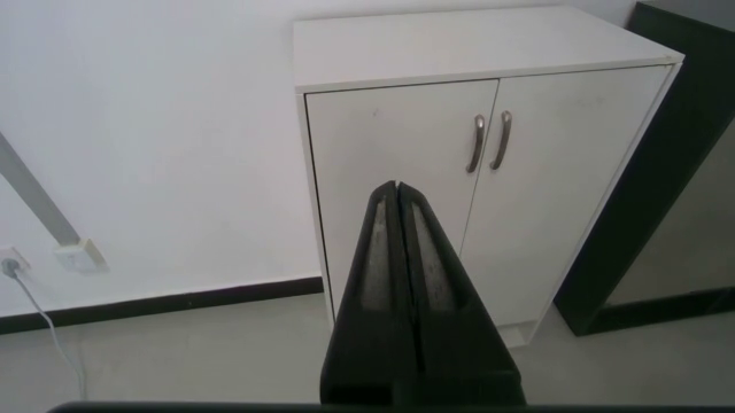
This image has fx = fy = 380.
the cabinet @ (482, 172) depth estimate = 57.9 centimeters
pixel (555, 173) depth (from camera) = 61.1 centimeters
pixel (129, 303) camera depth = 106.0 centimeters
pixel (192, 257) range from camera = 99.2 centimeters
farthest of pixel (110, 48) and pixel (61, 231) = Pixel (61, 231)
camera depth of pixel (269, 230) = 97.4 centimeters
